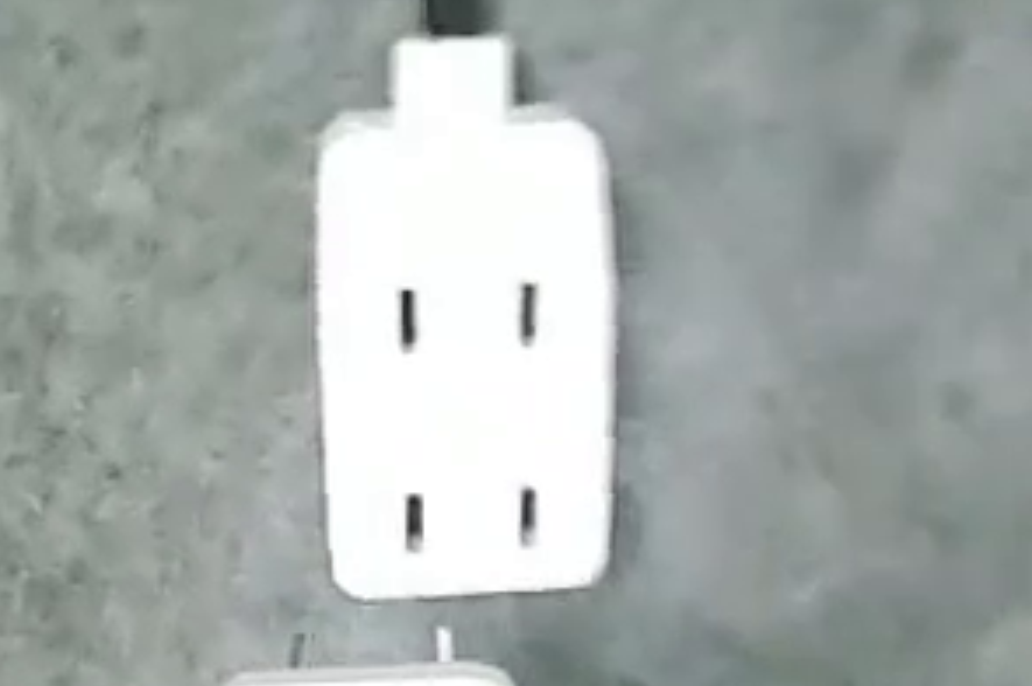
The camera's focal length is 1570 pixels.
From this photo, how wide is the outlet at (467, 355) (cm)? 2.8cm
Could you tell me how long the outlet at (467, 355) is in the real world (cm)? 5.3cm
